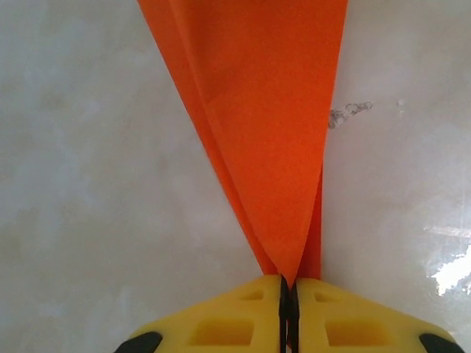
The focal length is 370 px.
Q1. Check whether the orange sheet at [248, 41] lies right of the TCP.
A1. no

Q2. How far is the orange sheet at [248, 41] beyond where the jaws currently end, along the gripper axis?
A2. 2.3 cm

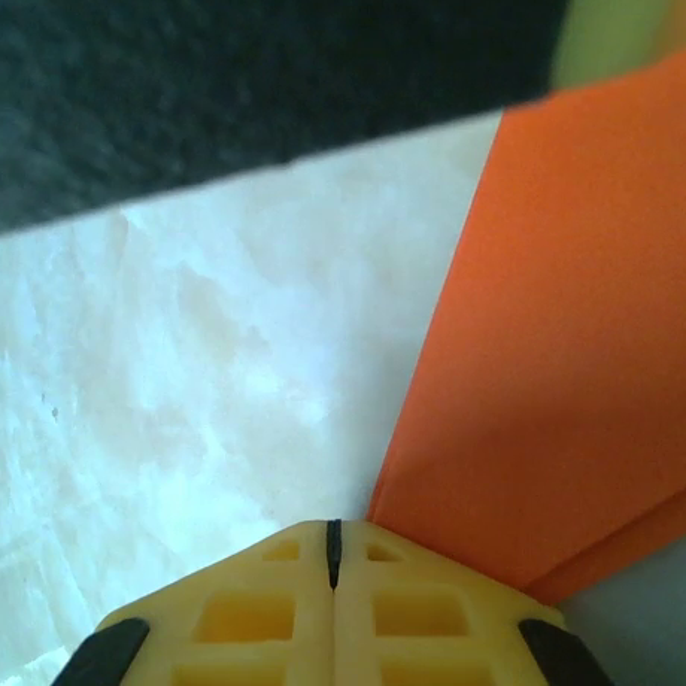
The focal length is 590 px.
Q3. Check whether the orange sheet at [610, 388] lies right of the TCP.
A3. yes

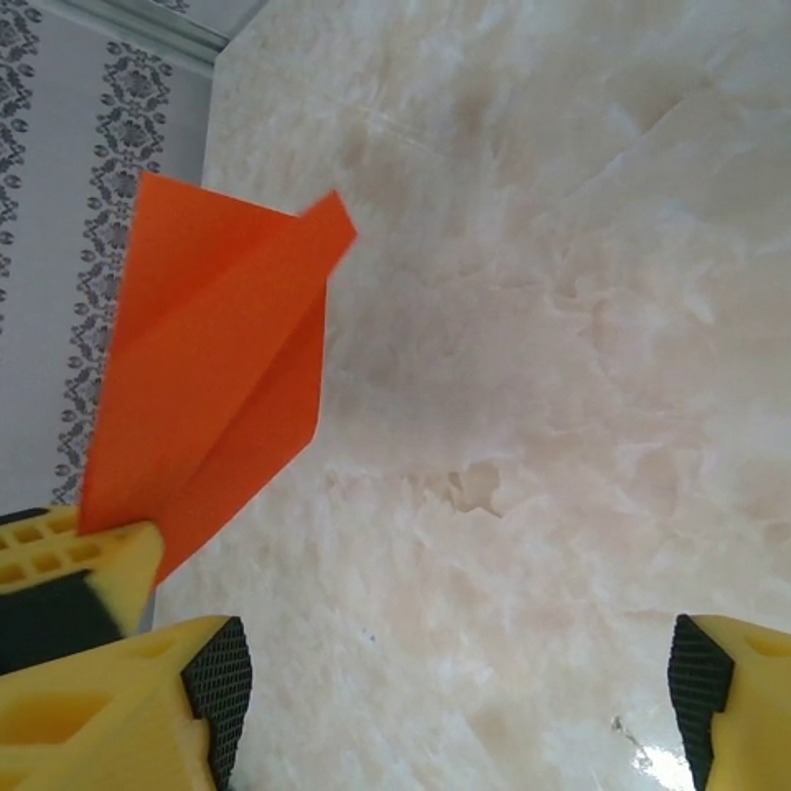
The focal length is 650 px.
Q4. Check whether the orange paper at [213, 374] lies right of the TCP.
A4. no

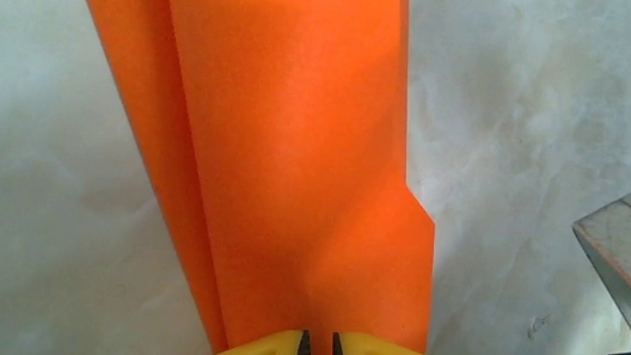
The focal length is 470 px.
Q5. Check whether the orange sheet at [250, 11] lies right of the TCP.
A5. no

